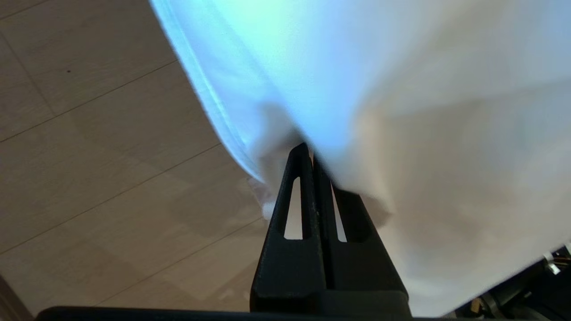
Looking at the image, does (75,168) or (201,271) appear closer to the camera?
(75,168)

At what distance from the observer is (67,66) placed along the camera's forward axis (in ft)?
1.983

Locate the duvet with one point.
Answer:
(401, 111)

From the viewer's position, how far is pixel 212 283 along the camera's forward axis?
73.5cm

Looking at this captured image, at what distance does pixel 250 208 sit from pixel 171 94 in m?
0.330

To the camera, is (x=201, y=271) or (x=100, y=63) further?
(x=201, y=271)

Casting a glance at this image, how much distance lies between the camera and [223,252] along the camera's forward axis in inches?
28.73

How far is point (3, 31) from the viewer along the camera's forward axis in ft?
1.890

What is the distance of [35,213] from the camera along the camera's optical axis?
613mm

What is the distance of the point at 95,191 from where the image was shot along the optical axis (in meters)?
0.637

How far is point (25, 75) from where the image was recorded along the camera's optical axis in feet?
1.938

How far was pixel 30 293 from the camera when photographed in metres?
0.624

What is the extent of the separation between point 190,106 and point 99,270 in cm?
44.0

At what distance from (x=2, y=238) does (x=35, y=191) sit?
0.377 ft

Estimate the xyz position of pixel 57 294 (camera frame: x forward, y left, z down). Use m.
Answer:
(0.641, 0.517, 0.296)

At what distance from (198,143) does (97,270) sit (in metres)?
0.380

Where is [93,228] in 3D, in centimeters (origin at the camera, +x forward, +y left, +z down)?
(64.3, 43.4, 14.8)
